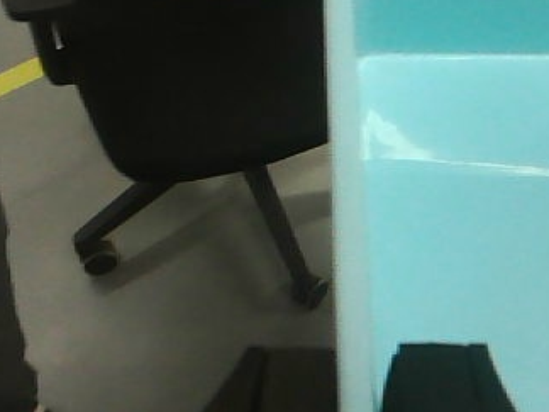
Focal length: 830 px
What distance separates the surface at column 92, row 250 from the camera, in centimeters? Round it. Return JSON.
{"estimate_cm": 151}

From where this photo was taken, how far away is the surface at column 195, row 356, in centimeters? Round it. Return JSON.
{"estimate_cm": 140}

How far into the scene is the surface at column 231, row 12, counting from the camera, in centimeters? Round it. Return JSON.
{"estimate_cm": 108}

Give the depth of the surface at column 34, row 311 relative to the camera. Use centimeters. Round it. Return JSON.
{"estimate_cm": 148}

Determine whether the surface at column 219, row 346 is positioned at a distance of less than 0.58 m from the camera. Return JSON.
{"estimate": false}

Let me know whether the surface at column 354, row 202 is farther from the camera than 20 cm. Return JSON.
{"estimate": false}

